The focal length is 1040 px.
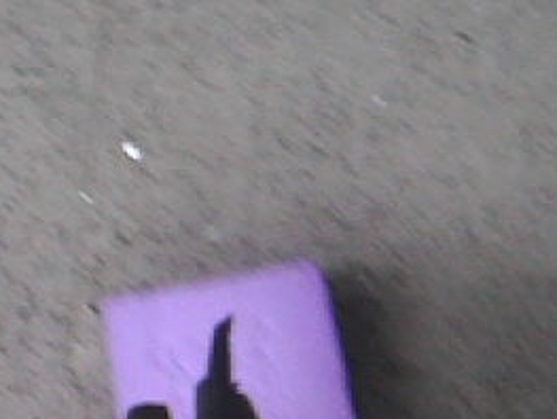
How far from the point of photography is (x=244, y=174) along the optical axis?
0.344 metres

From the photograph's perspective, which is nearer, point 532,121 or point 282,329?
point 282,329

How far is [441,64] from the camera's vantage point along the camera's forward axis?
1.174 ft

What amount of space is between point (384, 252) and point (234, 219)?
49mm

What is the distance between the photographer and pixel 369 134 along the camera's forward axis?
13.76 inches

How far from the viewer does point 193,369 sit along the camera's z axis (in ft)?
0.870

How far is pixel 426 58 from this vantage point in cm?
35.8

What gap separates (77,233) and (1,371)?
0.164 ft

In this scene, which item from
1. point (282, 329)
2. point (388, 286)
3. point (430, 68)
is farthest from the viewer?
point (430, 68)

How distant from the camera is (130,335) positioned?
267 mm

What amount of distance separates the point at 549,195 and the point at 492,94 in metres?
0.039

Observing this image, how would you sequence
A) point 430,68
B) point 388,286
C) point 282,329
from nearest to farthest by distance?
1. point 282,329
2. point 388,286
3. point 430,68

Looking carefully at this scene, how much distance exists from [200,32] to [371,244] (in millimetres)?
94

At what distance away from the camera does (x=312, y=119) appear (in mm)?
350

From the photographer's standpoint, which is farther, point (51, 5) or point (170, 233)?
point (51, 5)

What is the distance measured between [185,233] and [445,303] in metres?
0.085

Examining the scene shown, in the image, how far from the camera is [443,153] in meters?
0.348

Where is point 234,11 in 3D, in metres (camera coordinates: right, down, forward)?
(-0.015, -0.069, 0.362)

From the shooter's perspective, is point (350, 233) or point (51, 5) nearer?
point (350, 233)

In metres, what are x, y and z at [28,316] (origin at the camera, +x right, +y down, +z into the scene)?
(-0.080, 0.034, 0.328)

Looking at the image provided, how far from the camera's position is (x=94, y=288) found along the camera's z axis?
331 mm

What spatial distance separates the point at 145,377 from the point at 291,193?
3.91 inches

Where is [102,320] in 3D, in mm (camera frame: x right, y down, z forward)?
(-56, 35, 328)
